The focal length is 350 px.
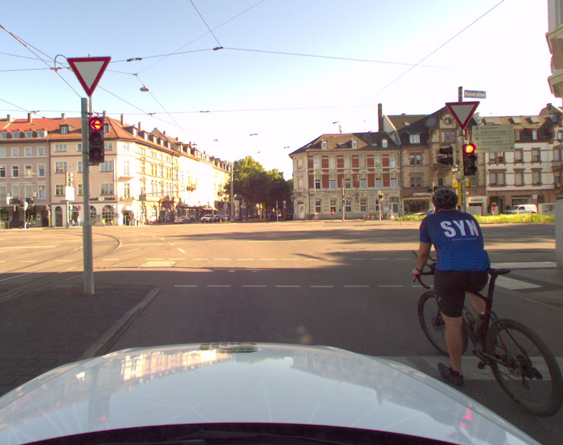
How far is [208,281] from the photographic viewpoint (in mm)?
7433

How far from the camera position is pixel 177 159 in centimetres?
7283

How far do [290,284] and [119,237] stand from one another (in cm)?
1661

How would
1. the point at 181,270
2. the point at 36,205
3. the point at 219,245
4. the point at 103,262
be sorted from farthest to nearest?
the point at 36,205 > the point at 219,245 > the point at 103,262 > the point at 181,270

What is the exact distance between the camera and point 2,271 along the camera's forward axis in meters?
8.01

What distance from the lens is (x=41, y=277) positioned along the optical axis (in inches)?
286

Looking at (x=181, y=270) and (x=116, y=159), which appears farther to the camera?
(x=116, y=159)

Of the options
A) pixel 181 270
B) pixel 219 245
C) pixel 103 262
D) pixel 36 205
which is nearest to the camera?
pixel 181 270

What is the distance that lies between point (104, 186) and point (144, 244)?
45568 millimetres

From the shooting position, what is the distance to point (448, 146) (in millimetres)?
9959

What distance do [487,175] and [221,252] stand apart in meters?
62.5

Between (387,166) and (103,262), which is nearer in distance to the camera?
(103,262)

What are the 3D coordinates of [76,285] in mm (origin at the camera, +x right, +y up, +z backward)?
(-4199, -1271, -6561)

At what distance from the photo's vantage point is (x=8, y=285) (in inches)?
252

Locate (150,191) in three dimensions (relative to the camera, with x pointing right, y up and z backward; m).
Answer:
(-24.46, 5.68, -61.42)

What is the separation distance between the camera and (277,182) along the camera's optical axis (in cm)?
7987

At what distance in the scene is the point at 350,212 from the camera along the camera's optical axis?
197ft

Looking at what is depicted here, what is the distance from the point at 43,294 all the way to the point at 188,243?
1012 cm

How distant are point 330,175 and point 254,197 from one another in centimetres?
2408

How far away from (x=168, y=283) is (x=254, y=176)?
6278 centimetres

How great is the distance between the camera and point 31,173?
51.6 m

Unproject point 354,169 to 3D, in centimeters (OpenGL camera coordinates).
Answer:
(1130, 867, -6004)
